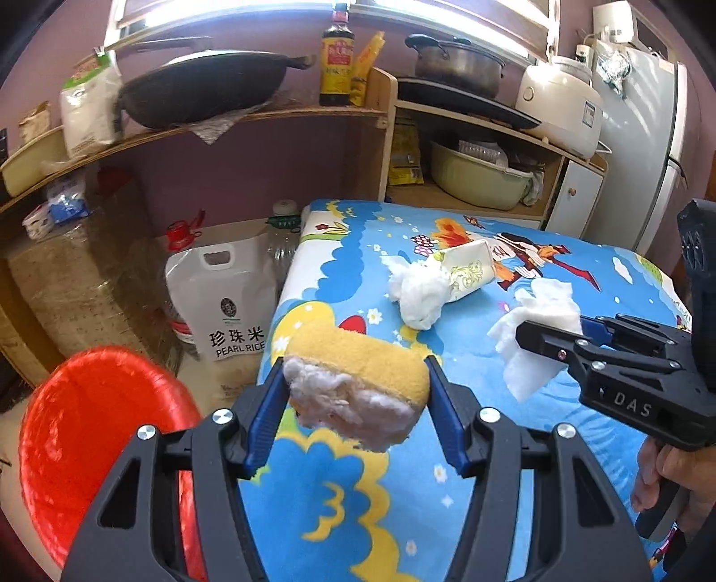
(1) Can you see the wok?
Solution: Yes.
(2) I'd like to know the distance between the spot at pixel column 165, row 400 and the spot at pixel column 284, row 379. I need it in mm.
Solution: 156 mm.
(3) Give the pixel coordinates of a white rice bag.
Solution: column 228, row 304
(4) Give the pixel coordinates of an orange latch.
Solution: Not in frame.
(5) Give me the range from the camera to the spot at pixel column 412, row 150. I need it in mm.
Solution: 601 mm.
